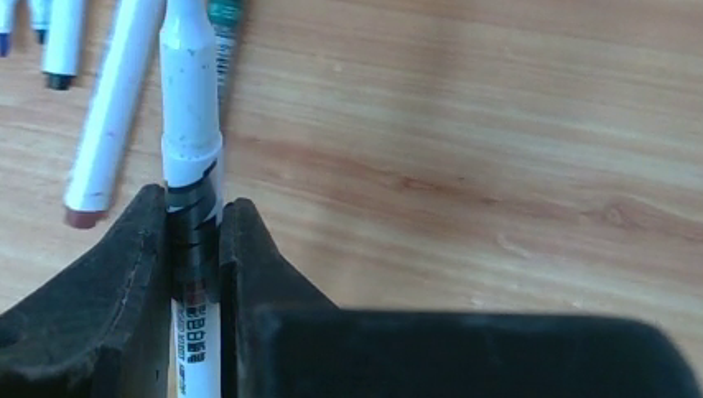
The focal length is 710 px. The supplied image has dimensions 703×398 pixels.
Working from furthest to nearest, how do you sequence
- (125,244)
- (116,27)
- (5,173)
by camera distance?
(5,173) > (116,27) > (125,244)

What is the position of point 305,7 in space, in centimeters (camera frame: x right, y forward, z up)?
(-1.3, 19.3, 5.3)

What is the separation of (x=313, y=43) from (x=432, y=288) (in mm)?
76

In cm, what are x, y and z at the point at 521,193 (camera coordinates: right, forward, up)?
(4.4, 20.2, 0.2)

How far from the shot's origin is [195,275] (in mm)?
126

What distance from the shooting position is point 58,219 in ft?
0.687

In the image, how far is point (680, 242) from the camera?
20.3 centimetres

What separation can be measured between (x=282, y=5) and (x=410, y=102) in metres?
0.045

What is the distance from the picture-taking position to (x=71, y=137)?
0.204 meters

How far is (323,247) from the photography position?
0.681 feet

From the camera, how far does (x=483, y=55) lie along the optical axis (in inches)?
7.65

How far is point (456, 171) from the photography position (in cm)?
20.2

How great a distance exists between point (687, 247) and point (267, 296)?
0.489ft

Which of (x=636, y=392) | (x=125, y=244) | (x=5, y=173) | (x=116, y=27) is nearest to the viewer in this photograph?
(x=636, y=392)

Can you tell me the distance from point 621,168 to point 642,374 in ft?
0.569

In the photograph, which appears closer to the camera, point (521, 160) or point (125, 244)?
point (125, 244)

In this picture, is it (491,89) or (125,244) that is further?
(491,89)

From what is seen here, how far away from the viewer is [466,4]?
19.2 cm

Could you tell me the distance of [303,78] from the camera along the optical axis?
0.197 m

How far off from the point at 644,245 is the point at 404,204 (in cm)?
6.3

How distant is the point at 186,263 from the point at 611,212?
0.407 feet

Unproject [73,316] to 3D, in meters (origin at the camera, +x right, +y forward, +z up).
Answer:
(-0.032, 0.078, -0.014)

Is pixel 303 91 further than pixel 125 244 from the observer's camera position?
Yes
